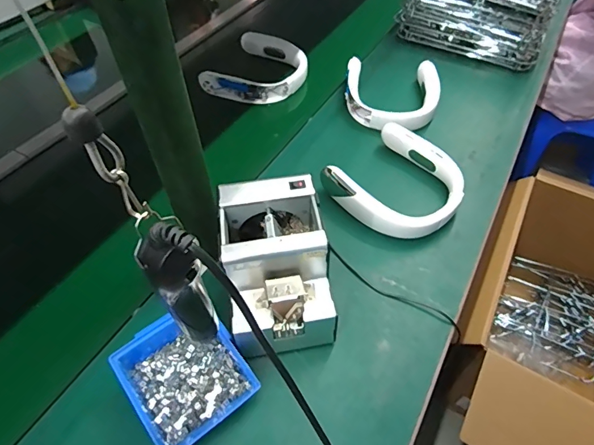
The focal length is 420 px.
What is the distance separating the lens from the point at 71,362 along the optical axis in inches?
22.48

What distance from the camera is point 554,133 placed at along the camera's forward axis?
148.0cm

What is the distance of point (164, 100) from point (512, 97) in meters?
0.79

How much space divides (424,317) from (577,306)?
3.552ft

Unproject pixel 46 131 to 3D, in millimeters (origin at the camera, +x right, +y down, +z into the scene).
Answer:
(-502, -183, 856)

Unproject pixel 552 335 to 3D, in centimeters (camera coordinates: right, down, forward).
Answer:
(81.9, 35.9, 135.1)

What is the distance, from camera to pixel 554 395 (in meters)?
0.89

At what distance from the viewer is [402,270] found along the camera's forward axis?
64.1cm

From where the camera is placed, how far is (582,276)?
4.704ft

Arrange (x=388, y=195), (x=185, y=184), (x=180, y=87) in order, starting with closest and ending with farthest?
(x=180, y=87) < (x=185, y=184) < (x=388, y=195)

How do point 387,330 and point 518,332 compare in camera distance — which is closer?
point 387,330

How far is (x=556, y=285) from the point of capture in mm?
1431

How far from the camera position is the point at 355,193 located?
670 mm

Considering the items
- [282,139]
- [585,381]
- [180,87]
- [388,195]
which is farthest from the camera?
[585,381]

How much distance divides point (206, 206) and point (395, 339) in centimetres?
30.6

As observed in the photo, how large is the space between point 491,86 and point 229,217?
728mm

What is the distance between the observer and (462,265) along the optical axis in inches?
25.24

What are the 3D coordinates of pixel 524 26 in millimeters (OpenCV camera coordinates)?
(532, -457, 955)

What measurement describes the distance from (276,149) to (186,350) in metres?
0.43

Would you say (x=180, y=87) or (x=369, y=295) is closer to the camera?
(x=180, y=87)

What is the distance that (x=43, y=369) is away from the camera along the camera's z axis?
57.8 centimetres

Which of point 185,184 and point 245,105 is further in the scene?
point 245,105

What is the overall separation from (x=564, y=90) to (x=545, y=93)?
0.06 metres
